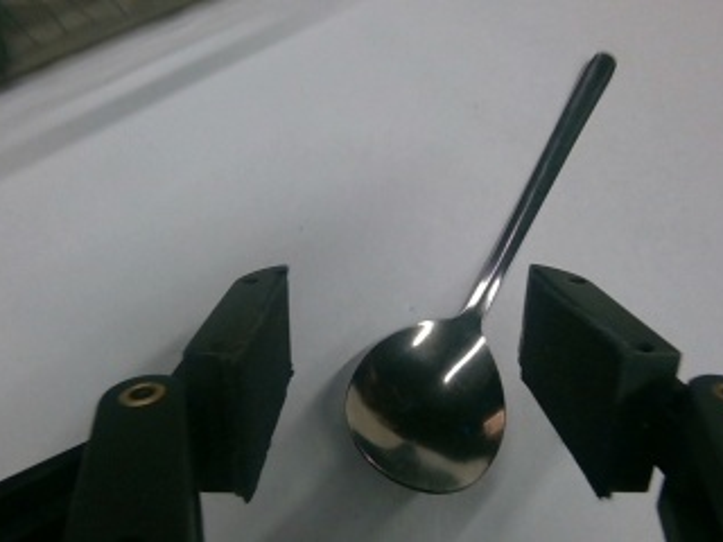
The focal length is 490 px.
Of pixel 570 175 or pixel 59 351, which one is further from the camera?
pixel 570 175

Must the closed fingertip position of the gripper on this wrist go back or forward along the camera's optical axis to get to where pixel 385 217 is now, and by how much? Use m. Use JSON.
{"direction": "forward", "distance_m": 0.034}

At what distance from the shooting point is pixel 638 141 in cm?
17.4

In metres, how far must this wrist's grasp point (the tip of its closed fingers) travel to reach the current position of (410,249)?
0.033

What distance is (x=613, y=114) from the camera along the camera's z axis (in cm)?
18.0

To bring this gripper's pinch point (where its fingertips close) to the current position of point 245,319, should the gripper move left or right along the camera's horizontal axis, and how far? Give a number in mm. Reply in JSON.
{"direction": "left", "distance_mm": 29}

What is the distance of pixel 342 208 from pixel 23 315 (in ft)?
0.289

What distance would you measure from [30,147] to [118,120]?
2.6 cm

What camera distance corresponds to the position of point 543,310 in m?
0.090

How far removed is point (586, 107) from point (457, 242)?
81 millimetres

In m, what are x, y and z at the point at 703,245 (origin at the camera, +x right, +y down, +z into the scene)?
(0.110, -0.008, 0.155)

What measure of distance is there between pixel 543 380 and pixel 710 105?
6.49 inches

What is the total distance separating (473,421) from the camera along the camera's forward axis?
0.330ft

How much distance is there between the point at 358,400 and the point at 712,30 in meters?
0.226

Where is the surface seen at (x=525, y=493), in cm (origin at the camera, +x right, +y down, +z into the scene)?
(3.8, 5.2, 11.4)

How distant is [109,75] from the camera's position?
0.537 ft

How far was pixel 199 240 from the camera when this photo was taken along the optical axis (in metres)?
0.138

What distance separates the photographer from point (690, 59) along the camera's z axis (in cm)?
20.0

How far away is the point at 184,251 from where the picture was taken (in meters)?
0.135

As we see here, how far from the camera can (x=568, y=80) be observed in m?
0.186

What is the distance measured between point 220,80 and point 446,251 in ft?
0.320

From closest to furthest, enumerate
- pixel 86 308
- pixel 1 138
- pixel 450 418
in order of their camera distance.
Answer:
pixel 450 418, pixel 86 308, pixel 1 138

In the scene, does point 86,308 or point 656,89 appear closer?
point 86,308

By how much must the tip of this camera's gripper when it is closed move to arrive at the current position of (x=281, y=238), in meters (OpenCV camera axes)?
(-0.033, -0.017, 0.027)

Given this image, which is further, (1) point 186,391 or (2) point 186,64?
(2) point 186,64

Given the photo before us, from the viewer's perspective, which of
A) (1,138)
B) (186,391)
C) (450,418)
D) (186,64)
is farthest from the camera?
(186,64)

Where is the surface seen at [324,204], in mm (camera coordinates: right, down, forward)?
(-11, -20, 148)
